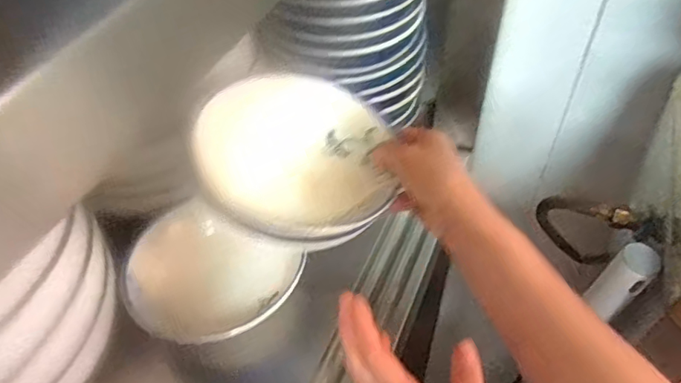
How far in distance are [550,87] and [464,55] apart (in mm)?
160

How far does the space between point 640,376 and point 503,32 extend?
18.23 inches

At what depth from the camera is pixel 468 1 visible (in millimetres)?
579

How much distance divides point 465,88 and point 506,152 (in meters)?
0.188

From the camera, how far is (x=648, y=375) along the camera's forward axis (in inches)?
13.55

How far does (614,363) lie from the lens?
34.6cm

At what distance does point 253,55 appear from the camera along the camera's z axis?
1.775ft

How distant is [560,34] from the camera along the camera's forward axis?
64.9 centimetres

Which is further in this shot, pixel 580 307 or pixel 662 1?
pixel 662 1

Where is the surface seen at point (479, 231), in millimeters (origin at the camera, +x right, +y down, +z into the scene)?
(100, 28, 389)

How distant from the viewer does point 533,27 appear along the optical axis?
659mm

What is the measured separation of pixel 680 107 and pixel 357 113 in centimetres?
29.2

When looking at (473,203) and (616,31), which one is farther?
(616,31)

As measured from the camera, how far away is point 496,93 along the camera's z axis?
741mm

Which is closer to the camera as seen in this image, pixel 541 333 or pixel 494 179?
pixel 541 333

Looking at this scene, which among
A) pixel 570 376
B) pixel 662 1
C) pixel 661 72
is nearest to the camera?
pixel 570 376

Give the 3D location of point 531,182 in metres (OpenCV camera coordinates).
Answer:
(0.280, -0.014, 0.797)

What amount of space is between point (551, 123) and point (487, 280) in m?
0.416

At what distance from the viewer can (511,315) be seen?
382mm

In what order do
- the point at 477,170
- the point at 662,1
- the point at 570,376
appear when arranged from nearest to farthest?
the point at 570,376 < the point at 662,1 < the point at 477,170

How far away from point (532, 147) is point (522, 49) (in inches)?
5.86

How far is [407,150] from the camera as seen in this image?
42.2 centimetres

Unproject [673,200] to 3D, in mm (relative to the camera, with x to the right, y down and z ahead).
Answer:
(268, 7, 438)
